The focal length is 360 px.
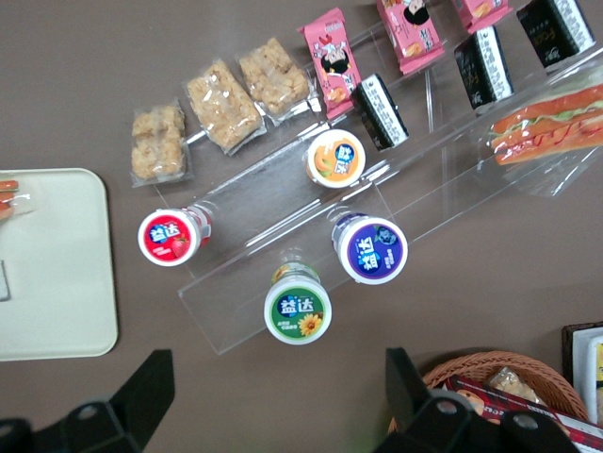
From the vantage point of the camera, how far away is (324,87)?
17.23 inches

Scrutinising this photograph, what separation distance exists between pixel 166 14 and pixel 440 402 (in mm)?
557

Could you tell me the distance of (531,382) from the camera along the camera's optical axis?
51.9 cm

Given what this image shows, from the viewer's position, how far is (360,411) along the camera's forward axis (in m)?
0.548

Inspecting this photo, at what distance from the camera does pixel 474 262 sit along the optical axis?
1.749 ft

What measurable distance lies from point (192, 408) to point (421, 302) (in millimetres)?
375

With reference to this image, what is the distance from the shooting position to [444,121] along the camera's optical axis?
51.0 cm

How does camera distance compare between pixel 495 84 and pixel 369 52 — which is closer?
pixel 495 84

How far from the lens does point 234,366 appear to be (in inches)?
21.04

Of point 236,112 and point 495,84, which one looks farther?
point 236,112

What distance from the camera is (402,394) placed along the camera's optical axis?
0.112m

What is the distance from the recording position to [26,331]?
0.514 metres

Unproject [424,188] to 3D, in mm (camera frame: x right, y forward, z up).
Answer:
(170, 519, 56)

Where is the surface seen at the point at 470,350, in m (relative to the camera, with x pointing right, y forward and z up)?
(0.250, 0.546, -0.187)

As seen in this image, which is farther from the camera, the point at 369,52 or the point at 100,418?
the point at 369,52

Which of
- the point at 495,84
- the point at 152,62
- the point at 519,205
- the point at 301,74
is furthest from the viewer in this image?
the point at 519,205

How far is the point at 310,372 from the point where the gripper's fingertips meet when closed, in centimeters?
41.8

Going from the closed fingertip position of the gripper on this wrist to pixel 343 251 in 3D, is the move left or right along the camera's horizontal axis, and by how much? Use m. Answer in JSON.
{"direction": "right", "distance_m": 0.040}

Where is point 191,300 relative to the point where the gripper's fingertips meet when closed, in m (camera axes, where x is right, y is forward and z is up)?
(-0.108, 0.219, -0.022)

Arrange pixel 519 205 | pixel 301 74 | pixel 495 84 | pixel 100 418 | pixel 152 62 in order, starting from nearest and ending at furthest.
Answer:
1. pixel 100 418
2. pixel 495 84
3. pixel 301 74
4. pixel 152 62
5. pixel 519 205

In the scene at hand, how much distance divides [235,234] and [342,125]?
212mm

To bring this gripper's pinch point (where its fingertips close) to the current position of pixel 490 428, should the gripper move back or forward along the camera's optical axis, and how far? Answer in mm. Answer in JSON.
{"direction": "back", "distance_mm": 61}

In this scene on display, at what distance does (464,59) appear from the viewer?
0.395m

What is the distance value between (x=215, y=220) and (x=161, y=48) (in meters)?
0.243

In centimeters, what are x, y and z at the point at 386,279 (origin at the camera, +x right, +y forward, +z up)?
(6.5, 29.2, -4.2)

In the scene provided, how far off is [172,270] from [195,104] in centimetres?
23.1

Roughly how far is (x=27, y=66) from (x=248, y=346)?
489 mm
